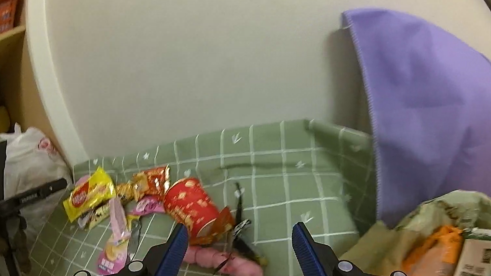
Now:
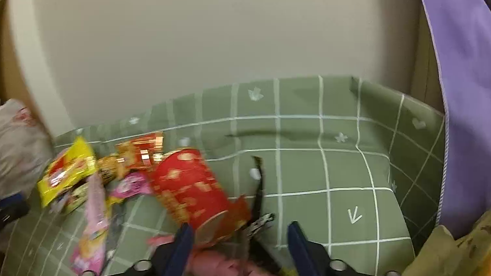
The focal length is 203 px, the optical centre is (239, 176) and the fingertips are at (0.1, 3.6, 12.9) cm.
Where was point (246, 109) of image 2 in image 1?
[230, 149]
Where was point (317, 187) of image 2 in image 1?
[280, 200]
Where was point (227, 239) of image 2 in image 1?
[220, 239]
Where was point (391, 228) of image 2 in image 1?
[339, 225]
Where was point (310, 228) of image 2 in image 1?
[276, 228]
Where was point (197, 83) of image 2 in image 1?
[194, 129]
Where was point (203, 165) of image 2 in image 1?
[201, 189]
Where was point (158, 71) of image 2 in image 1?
[163, 119]
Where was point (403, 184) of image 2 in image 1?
[357, 195]
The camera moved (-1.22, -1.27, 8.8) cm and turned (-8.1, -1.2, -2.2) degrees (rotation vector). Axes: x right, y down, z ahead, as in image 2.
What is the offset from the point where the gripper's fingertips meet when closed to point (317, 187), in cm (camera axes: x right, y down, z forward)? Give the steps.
Same point in image 1: (280, 200)
Lens distortion: too large to triangulate
Depth ≈ 17.6 cm
Right of the camera ≈ 7.2 cm
Down from the camera ≈ 1.0 cm
Offset = (right, down, depth) − fingertips = (7.2, 1.0, 17.6) − (0.1, 3.6, 12.9) = (7.1, -2.6, 4.7) cm
If I closed now, would that point be between the fingertips? no
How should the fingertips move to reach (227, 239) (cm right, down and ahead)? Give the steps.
Same point in image 1: (220, 239)
Lens distortion: small
Without the rotation = (220, 239) rotated by (8.1, 1.2, 2.2) degrees = (223, 208)
Shift in y = 208 − 239 = -31 px
Pixels from centre = 208 − 176 = 32 px
Depth = (focal length × move down − pixels from centre × move ahead) / shift = (203 × (-1.27) − 32 × 8.8) / (-31) = (-257.81 − 281.6) / (-31) = -539.41 / (-31) = 17.4 cm
Right of the camera ≈ -1.0 cm
Down from the camera ≈ 5.6 cm
Offset = (right, down, depth) − fingertips = (-1.0, 5.6, 17.4) − (0.1, 3.6, 12.9) = (-1.1, 2.0, 4.5) cm
If I closed now, would that point be between the fingertips? no
